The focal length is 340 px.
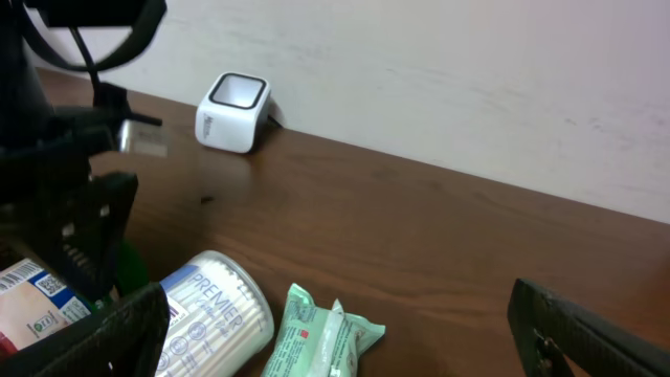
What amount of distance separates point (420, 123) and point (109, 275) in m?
0.493

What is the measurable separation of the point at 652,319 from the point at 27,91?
58.0cm

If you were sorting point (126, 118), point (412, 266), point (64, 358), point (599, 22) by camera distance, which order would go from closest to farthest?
point (64, 358), point (126, 118), point (412, 266), point (599, 22)

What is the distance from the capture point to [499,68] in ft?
1.678

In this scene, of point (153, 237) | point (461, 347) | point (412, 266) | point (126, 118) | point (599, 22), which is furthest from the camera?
point (599, 22)

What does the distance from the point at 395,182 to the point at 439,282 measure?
201 millimetres

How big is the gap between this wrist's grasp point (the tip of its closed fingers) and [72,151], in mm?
164

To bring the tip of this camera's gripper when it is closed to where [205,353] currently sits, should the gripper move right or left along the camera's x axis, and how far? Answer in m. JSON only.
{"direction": "left", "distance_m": 0.066}

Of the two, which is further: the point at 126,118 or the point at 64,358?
the point at 126,118

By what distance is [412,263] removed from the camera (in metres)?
0.375

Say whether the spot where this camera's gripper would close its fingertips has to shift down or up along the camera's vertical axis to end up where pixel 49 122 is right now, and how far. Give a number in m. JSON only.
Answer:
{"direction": "up", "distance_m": 0.071}

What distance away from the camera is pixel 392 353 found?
275 mm

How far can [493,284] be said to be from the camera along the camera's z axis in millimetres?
371

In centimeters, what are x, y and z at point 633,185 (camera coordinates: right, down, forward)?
(50.3, -0.2, 56.0)

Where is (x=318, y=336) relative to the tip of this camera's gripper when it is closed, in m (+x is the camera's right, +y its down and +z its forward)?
(-0.009, 0.070, 0.143)

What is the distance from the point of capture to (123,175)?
19.9cm

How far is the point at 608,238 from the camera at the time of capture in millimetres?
510

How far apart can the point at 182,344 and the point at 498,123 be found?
54.5 cm

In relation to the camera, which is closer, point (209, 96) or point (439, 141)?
point (209, 96)

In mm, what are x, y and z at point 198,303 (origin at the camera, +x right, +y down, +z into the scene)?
(-76, 66, 194)

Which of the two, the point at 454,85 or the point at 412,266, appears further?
the point at 454,85

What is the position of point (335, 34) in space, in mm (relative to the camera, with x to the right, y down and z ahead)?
(6, -241, 533)

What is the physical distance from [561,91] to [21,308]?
647 mm

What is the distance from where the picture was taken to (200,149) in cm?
50.1

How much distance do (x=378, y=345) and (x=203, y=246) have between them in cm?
18.8

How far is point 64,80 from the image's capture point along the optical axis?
2.035 ft

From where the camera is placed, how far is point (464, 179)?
1.930 feet
